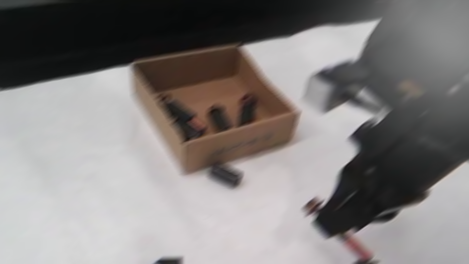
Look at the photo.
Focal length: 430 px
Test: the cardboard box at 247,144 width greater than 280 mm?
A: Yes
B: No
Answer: B
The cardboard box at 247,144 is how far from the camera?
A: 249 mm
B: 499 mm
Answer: B
